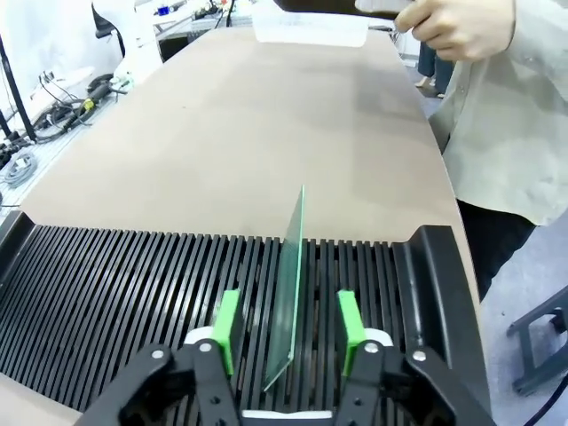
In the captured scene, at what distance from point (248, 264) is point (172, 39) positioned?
9.117 feet

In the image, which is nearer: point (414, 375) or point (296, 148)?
point (414, 375)

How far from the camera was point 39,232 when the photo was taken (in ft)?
0.980

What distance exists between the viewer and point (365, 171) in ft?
1.220

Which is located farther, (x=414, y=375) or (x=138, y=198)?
(x=138, y=198)

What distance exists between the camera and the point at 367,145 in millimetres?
410

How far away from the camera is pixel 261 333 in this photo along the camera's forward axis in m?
0.223

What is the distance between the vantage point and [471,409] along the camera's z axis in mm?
63

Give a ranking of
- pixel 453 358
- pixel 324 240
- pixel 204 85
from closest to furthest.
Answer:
pixel 453 358
pixel 324 240
pixel 204 85

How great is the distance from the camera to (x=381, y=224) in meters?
0.313

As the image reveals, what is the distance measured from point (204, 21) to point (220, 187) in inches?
73.07

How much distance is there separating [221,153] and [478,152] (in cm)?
38.6

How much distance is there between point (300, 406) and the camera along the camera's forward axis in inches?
7.41

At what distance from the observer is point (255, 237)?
309 mm

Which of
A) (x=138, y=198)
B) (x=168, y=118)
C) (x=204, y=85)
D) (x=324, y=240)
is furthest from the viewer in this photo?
(x=204, y=85)

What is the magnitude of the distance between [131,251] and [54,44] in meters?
1.323

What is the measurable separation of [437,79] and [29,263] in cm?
307.5

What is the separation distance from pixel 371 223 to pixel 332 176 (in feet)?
0.269

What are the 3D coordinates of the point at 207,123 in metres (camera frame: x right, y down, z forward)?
(-0.118, -0.151, 0.469)

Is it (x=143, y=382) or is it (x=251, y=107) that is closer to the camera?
(x=143, y=382)

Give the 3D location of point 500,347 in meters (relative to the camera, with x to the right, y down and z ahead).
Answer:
(0.873, 0.510, 0.993)

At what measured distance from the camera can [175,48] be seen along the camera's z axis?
2.401m

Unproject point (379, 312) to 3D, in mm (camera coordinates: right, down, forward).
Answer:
(74, 71, 231)
